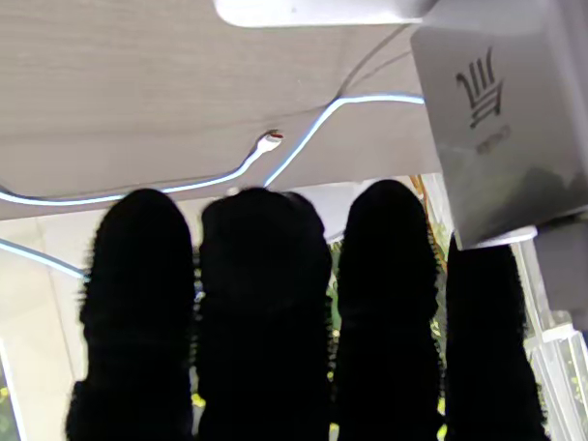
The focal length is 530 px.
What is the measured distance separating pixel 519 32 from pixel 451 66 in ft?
0.060

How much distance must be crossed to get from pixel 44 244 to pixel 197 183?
14.0 centimetres

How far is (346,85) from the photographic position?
0.264 meters

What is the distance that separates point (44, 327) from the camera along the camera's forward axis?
43.5cm

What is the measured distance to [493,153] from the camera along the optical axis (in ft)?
0.315

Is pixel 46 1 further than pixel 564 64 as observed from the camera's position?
Yes

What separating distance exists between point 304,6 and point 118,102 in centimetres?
13.7

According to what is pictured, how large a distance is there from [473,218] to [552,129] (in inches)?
0.92

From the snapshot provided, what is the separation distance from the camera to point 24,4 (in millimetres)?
145

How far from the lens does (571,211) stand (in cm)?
8.1

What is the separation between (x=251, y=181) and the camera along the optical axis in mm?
448

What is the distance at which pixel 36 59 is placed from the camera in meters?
0.173

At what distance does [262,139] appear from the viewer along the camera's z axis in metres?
0.320

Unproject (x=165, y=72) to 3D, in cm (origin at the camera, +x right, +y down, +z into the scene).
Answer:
(-4.7, -5.5, 20.3)

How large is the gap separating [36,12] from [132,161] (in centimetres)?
16.5

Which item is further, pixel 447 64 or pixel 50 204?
pixel 50 204

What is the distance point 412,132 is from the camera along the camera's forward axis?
39.9 centimetres

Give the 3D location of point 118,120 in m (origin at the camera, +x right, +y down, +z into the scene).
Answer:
(-0.077, -0.044, 0.243)

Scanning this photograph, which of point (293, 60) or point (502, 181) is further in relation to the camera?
point (293, 60)

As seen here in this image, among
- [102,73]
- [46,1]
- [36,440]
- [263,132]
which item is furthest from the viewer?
[36,440]

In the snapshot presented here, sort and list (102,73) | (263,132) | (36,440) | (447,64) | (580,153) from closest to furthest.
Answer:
(580,153)
(447,64)
(102,73)
(263,132)
(36,440)

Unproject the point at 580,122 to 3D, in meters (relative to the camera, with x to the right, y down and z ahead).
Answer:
(0.045, -0.015, 0.080)

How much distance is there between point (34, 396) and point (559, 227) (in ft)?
1.444
